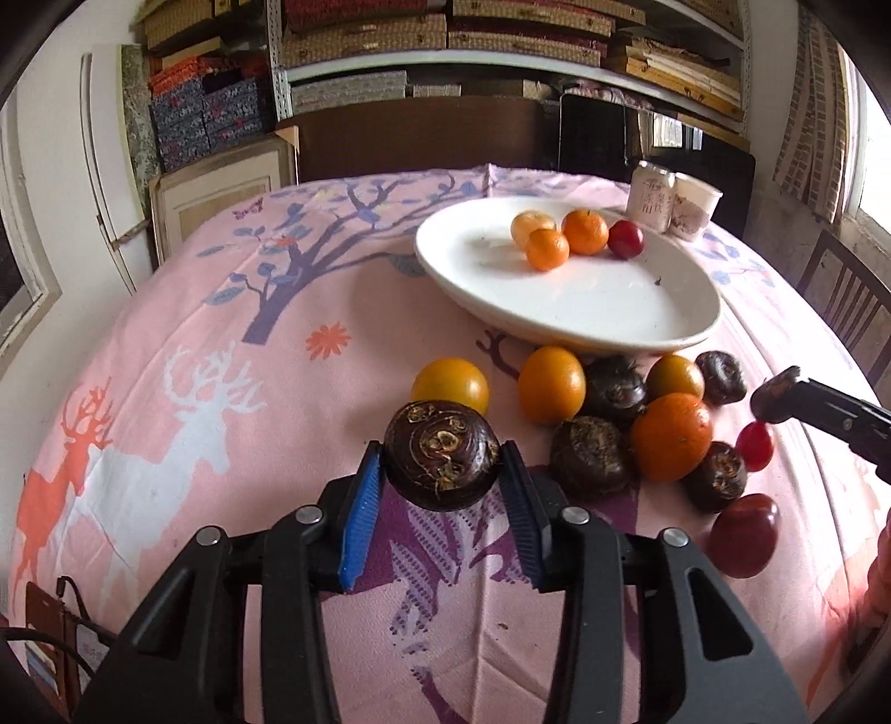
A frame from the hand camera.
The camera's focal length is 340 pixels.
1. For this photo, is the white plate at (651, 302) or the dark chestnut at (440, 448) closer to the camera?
The dark chestnut
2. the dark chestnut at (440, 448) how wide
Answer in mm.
39 mm
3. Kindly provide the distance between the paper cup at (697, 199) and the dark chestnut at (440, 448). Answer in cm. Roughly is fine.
46 cm
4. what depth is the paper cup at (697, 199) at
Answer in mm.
313 mm
